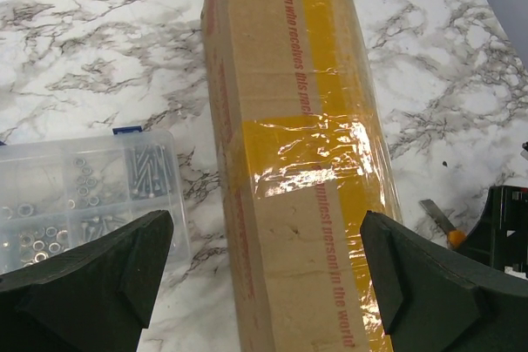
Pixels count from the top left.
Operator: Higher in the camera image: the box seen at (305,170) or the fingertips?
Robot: the box seen at (305,170)
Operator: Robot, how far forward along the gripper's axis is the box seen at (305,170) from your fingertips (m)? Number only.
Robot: 0.10
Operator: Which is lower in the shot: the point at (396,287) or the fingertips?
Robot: the point at (396,287)
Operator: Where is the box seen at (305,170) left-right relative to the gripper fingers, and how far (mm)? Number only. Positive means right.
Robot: 25
